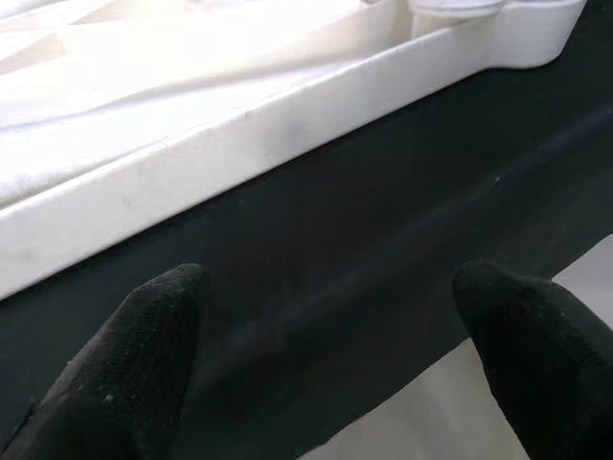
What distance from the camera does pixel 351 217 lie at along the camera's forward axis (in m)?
0.170

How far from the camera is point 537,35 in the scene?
0.212m

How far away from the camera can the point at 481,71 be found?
0.739 feet

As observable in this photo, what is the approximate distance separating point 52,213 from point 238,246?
0.070 m

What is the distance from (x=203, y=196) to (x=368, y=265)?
0.080 metres

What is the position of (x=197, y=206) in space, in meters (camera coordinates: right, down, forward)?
(-0.052, -0.011, 0.178)

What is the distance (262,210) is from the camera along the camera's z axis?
0.174m

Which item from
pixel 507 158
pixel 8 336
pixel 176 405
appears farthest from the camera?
pixel 507 158

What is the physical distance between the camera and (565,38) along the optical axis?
0.707 feet

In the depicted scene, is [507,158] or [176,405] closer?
[176,405]

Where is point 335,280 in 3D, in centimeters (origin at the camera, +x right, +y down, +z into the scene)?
(1.0, 2.0, 15.5)

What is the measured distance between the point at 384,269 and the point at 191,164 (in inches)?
3.60

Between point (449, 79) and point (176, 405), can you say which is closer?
point (176, 405)

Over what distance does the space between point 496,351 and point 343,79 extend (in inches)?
5.26

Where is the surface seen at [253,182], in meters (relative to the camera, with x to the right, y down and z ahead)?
(-0.027, -0.022, 0.186)

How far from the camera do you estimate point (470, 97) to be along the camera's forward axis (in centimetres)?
21.3

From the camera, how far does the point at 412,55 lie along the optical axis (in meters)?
0.186

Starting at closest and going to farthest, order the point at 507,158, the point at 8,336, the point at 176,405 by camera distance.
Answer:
the point at 176,405 → the point at 8,336 → the point at 507,158

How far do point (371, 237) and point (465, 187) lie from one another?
0.050 metres

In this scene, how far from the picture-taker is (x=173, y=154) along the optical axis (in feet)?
0.509

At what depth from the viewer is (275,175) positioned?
188mm

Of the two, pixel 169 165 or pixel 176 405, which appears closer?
pixel 176 405

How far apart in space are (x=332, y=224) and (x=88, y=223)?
0.099m
